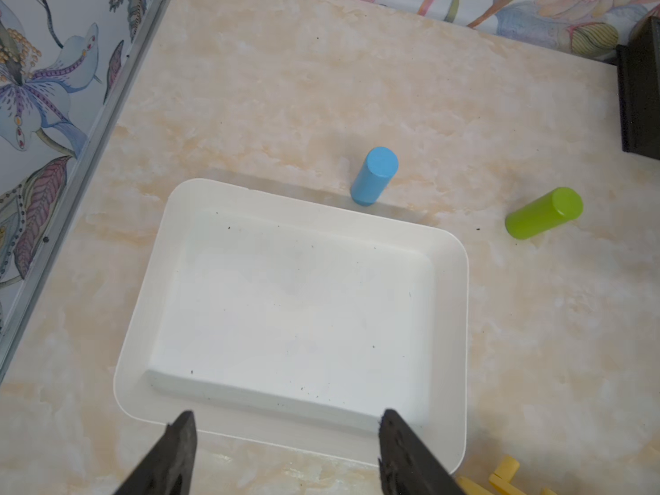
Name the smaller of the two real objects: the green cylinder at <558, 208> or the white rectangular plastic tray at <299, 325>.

The green cylinder

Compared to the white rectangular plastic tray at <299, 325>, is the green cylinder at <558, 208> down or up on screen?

Up

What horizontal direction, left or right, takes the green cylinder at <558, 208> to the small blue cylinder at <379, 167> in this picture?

Left

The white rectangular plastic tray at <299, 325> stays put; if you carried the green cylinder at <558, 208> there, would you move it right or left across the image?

Left

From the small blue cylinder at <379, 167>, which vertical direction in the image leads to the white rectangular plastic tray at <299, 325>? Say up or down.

Down

